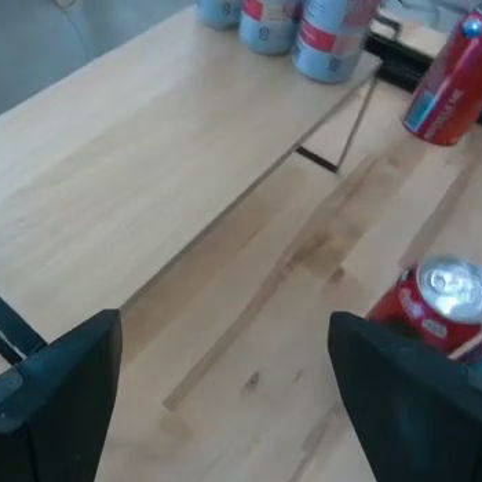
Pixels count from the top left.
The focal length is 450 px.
Going straight to the tall white can at pixel x=324, y=26 from the red can at pixel x=437, y=307, does the wrist move toward the image's left or right side?
Answer:
Left.
Viewed upside down, would the red can at pixel x=437, y=307 look lower in the photo than the tall white can at pixel x=324, y=26?
Answer:
No.
If the tall white can at pixel x=324, y=26 were slid straight toward the red can at pixel x=437, y=307, would it move left or right across the image?
Answer:
Right.
